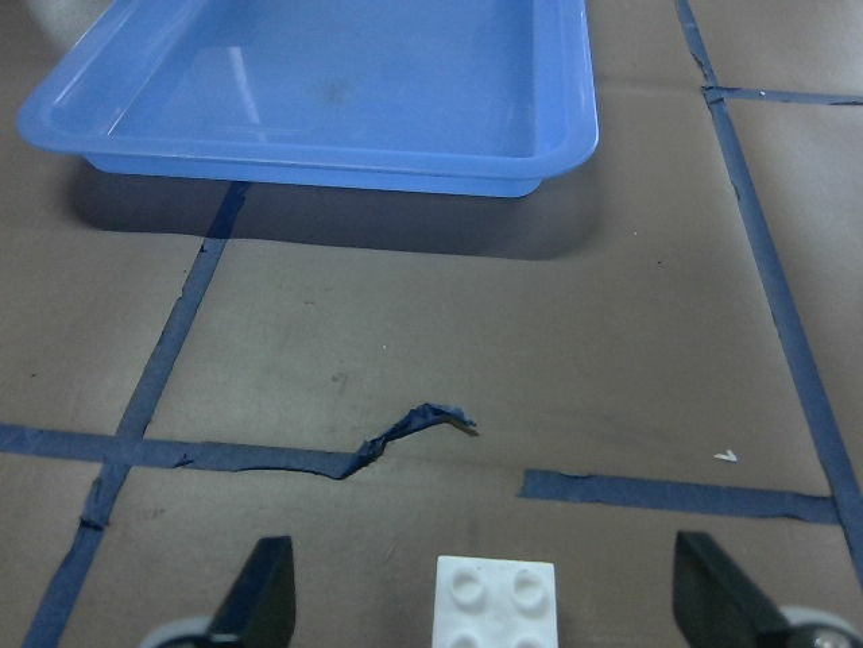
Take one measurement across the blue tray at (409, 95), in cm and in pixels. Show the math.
Real size ≈ 26.0 cm
Edges: (30, 98), (593, 98)
Size in the image = 593 − 30 = 563 px
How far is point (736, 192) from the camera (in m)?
0.296
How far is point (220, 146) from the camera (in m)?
0.266
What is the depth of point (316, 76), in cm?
35.6
